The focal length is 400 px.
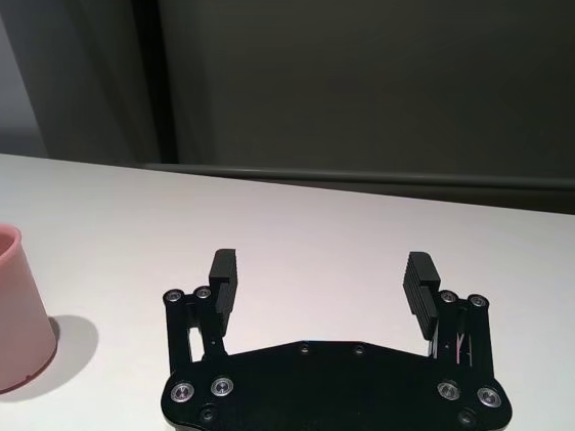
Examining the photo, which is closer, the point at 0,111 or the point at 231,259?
the point at 231,259

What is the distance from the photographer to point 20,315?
0.786 ft

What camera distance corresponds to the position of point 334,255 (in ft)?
1.18

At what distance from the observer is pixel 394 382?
0.11 metres

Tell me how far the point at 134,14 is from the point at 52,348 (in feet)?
2.72

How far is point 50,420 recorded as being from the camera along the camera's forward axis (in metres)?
0.23

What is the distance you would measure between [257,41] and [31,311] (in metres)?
0.74

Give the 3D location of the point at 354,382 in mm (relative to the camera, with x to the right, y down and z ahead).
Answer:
(18, 44, 107)

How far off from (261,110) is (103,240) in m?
0.61

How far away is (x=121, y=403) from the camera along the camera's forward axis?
0.24 metres

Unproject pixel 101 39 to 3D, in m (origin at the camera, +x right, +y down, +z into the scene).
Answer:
(-0.355, -0.336, 0.767)

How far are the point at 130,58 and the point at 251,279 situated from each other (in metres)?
0.74

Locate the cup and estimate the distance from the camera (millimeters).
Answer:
[1, 311], 227 millimeters

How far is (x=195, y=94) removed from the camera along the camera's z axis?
935mm

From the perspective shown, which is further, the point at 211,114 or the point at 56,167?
the point at 211,114

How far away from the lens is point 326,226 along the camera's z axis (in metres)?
0.40

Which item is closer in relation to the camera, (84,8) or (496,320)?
(496,320)

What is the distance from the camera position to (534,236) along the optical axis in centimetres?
37.9
